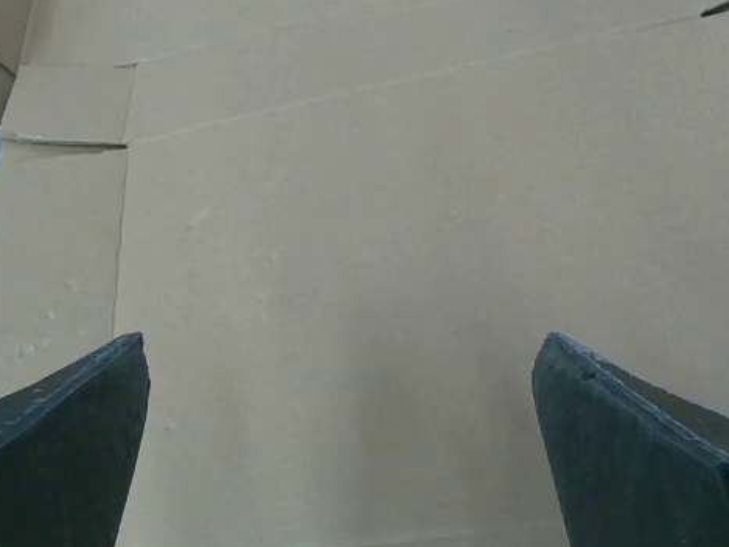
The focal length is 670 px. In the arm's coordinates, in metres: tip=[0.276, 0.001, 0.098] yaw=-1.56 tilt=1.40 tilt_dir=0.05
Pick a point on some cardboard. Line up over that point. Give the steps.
Cardboard: pixel (502, 120)
Going straight down, the gripper lands at: (399, 443)
Gap right in the picture ≈ 0.047 m
Gap up in the picture ≈ 0.127 m
Picture right, in the arm's axes = (cos(yaw), sin(yaw)) = (cos(-1.56), sin(-1.56)) = (0.011, -1.000)
Picture up, in the arm's axes = (-sin(yaw), cos(yaw)) = (1.000, 0.011)
Move = gap right * picture right + gap up * picture up = 0.047 * (0.011, -1.000) + 0.127 * (1.000, 0.011) = (0.128, -0.046) m
New position = tip + move = (0.276, 0.001) + (0.128, -0.046) = (0.404, -0.045) m
Distance to move = sqrt(0.128^2 + (-0.046)^2) = 0.136 m
Lined up already (within 0.02 m)? 0.136 >= 0.02, so no
